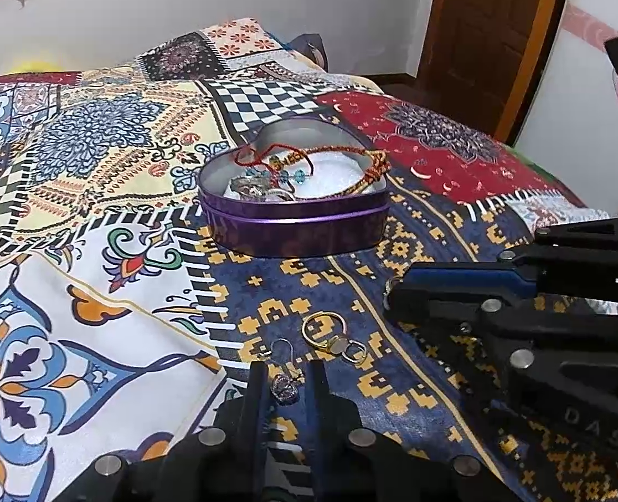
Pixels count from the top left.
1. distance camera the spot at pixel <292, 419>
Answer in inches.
~4 inches
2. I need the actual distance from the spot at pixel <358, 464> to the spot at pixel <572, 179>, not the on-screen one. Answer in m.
~1.18 metres
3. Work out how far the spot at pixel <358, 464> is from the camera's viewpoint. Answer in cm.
~7 centimetres
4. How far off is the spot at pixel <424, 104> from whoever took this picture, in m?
~1.82 metres
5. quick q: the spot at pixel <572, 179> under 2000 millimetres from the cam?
yep
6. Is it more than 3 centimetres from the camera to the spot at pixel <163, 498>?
yep
